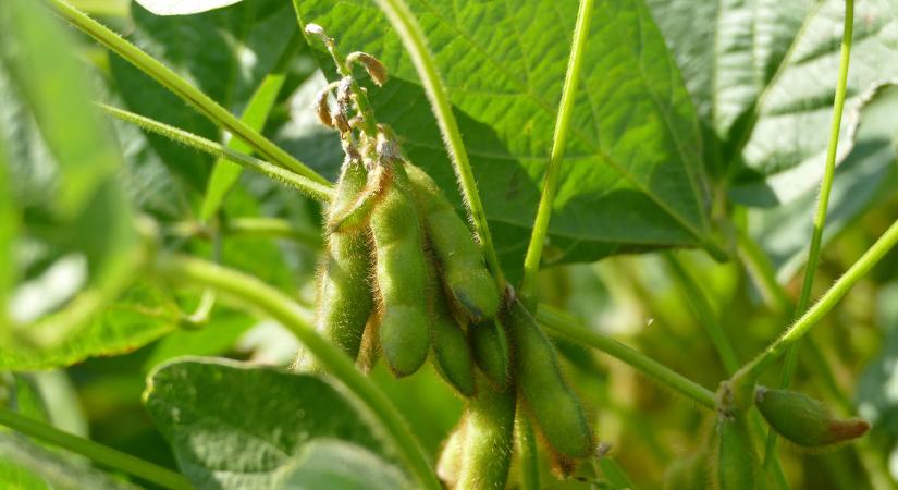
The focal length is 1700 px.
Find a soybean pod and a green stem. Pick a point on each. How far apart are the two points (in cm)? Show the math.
Soybean pod: pixel (401, 273), depth: about 35.0 cm
Green stem: pixel (224, 152), depth: about 38.4 cm
Gap across the image: about 4.9 cm
Depth gap = 38.4 - 35.0 = 3.4 cm
Distance = sqrt(gap across the image^2 + depth gap^2) = sqrt(4.9^2 + 3.4^2) = 6.0 cm
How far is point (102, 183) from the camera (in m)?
0.256
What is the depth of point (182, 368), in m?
0.369
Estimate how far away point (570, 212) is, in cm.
42.9
